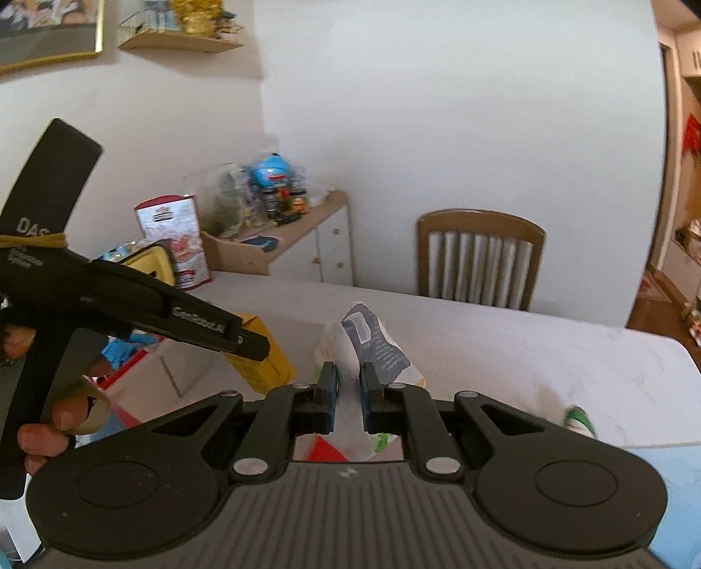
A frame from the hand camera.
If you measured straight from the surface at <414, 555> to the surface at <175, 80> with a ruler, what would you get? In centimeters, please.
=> ~104.5 centimeters
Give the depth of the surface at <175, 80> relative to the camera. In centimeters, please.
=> ~70.0 centimeters
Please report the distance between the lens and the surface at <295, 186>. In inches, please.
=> ~45.6 inches
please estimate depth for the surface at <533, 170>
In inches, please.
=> ~36.9 inches
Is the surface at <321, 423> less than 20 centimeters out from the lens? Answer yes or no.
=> yes
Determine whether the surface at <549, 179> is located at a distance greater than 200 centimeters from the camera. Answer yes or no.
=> no
